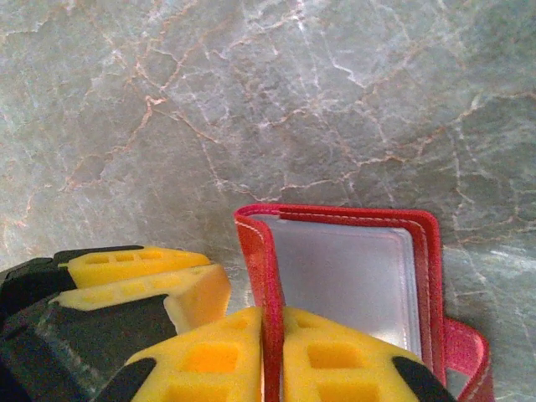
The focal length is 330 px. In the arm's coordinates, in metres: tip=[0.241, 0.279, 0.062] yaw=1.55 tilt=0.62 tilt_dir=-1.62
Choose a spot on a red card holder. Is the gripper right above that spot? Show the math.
Red card holder: at (302, 236)
Spot straight below the gripper: (330, 259)
Error right in the image: about -0.012 m
Error up in the image: about 0.006 m
Image right, in the arm's axes = (cos(yaw), sin(yaw)) = (cos(1.55), sin(1.55)) = (0.021, 1.000)
Image up, in the arm's axes = (-sin(yaw), cos(yaw)) = (-1.000, 0.021)
Move = error right * image right + error up * image up = -0.012 * (0.021, 1.000) + 0.006 * (-1.000, 0.021) = (-0.006, -0.012) m
New position = tip + move = (0.241, 0.279) + (-0.006, -0.012) = (0.235, 0.267) m
Length of the move = sqrt((-0.006)^2 + (-0.012)^2) = 0.013 m
Lined up (within 0.02 m)? 0.013 < 0.02, so yes
